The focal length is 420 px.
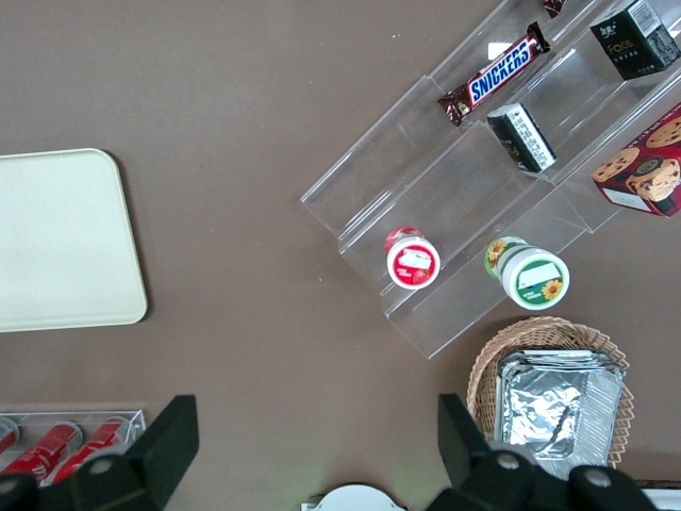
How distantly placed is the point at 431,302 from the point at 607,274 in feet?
0.830

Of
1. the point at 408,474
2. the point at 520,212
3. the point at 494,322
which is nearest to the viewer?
the point at 520,212

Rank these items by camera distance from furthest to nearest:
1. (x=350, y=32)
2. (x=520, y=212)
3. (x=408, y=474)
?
(x=408, y=474) > (x=520, y=212) > (x=350, y=32)

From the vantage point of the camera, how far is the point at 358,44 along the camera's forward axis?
52.4cm

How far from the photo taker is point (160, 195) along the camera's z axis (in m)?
0.583

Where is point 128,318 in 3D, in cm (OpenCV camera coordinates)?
(-32.4, 9.9, 62.8)

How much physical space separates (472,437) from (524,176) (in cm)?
51.5

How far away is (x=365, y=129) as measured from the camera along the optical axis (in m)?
0.552

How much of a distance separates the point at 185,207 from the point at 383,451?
1.598ft

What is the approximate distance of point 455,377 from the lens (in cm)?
64.8

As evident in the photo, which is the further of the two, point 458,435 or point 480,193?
point 480,193

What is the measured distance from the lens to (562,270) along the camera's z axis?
0.367 metres

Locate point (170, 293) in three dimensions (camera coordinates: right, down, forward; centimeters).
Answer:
(-25.9, 6.0, 62.2)

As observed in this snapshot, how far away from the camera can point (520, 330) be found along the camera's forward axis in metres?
0.585

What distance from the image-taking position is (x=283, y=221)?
589mm

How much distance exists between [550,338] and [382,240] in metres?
0.283

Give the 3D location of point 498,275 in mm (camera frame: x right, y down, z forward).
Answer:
(150, 23, 418)

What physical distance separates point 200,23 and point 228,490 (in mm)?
708

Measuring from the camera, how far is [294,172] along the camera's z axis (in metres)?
0.569

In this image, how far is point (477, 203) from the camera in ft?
1.896

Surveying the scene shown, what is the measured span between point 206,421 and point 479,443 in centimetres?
68.2

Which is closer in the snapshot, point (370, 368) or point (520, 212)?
point (520, 212)

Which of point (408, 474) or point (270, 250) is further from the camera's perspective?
point (408, 474)
